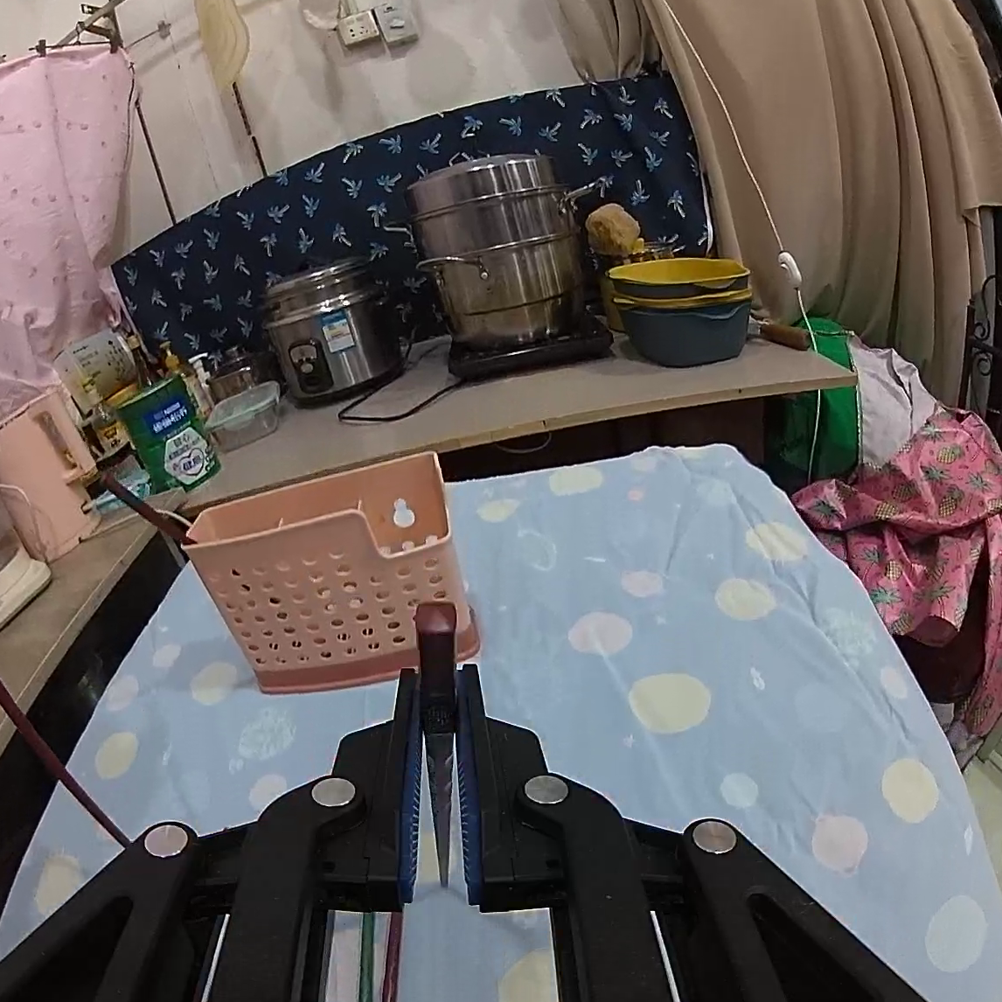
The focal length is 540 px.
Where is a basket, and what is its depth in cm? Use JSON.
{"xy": [317, 574], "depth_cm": 35.8}
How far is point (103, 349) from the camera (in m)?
1.103
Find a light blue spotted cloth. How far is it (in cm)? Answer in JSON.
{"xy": [692, 657], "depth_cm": 34.5}
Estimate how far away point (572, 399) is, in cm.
72.5
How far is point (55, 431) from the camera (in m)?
0.679
